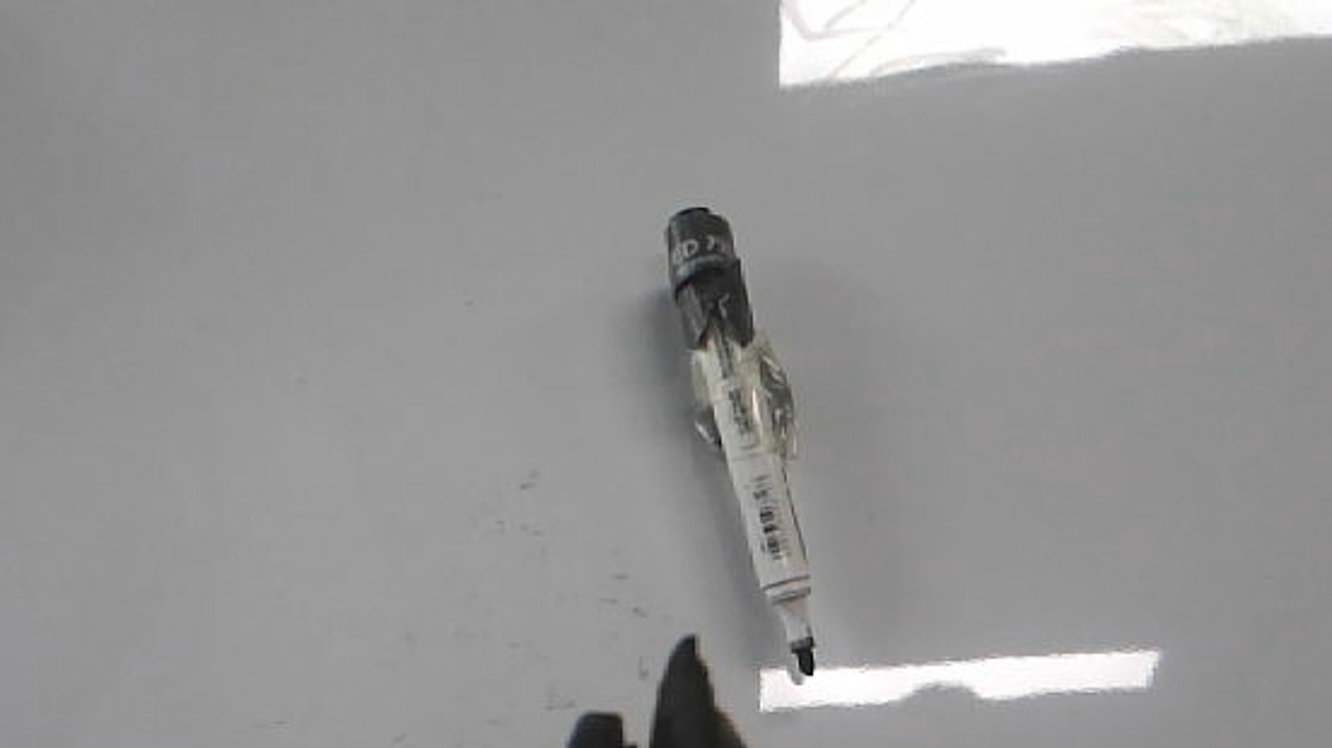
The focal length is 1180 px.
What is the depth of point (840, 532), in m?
0.347
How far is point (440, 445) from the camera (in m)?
0.356
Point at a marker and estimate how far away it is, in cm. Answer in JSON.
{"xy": [744, 404], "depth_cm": 30.8}
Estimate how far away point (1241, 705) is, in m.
0.335
